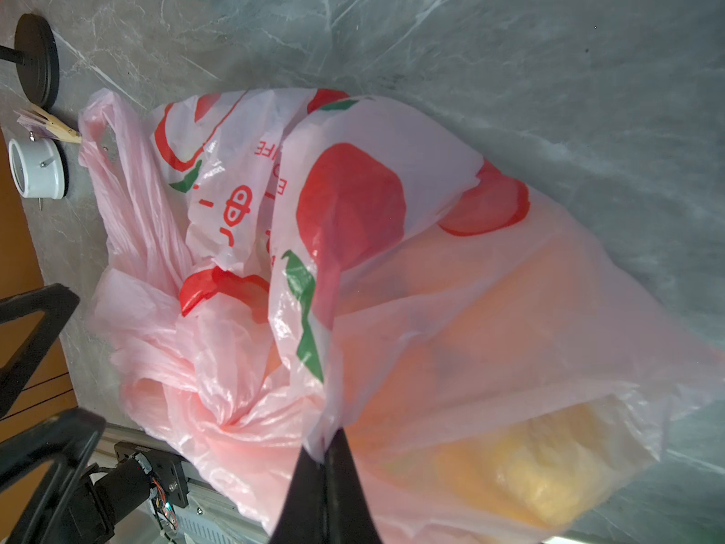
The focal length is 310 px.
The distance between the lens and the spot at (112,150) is 15.1 cm.
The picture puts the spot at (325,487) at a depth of 7.5 cm.
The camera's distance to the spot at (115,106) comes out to 14.5 cm.
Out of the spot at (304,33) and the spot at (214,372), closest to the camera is the spot at (214,372).
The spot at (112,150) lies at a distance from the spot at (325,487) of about 18.7 cm.
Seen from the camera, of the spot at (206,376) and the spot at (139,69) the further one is the spot at (139,69).
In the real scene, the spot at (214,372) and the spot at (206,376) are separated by 0.4 cm, point to point.
